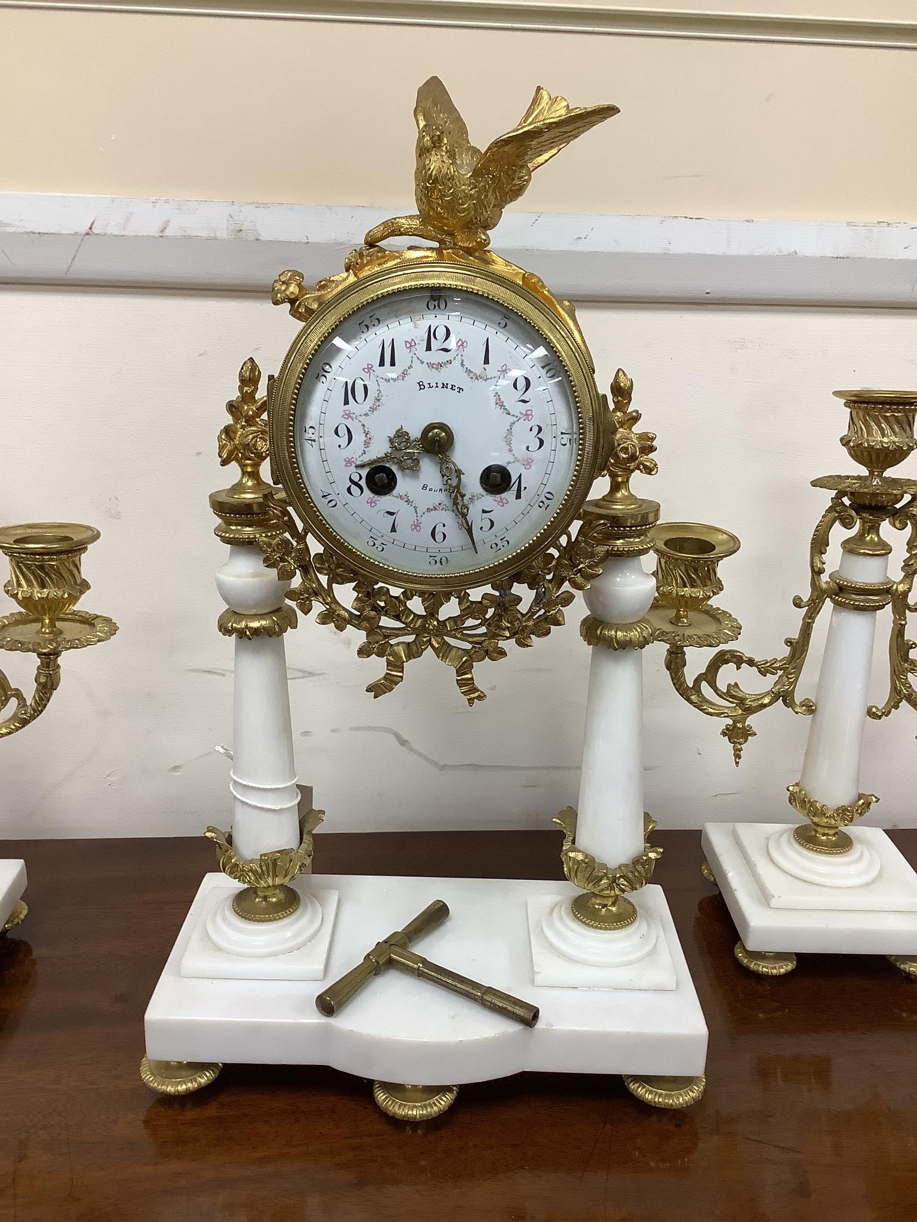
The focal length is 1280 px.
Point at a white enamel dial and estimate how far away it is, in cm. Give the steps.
Pixel: (474, 443)
Opposite edges: (374, 301), (497, 560)
Apparent span = sqrt((497 - 374)^2 + (560 - 301)^2) = 287 px
Actual span ≈ 9.7 cm
Depth = focal length * actual span / apparent span = 1280 * 9.7 / 287 = 43.3 cm
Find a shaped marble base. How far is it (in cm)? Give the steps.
Pixel: (429, 1011)
Opposite edges: (156, 991), (698, 1006)
Apparent span = sqrt((698 - 156)^2 + (1006 - 991)^2) = 542 px
Actual span ≈ 19.9 cm
Depth = focal length * actual span / apparent span = 1280 * 19.9 / 542 = 47.0 cm
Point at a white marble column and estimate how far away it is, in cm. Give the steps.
Pixel: (612, 769)
Opposite edges: (597, 963), (622, 556)
Apparent span = sqrt((622 - 597)^2 + (963 - 556)^2) = 408 px
Actual span ≈ 15.5 cm
Depth = focal length * actual span / apparent span = 1280 * 15.5 / 408 = 48.6 cm
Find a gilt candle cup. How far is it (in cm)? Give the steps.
Pixel: (689, 565)
Opposite edges: (679, 626), (697, 522)
Apparent span = sqrt((697 - 679)^2 + (626 - 522)^2) = 106 px
Actual span ≈ 4.2 cm
Depth = focal length * actual span / apparent span = 1280 * 4.2 / 106 = 50.7 cm
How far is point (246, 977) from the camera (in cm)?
48.7
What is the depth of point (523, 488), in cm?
44.2
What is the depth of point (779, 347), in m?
0.60
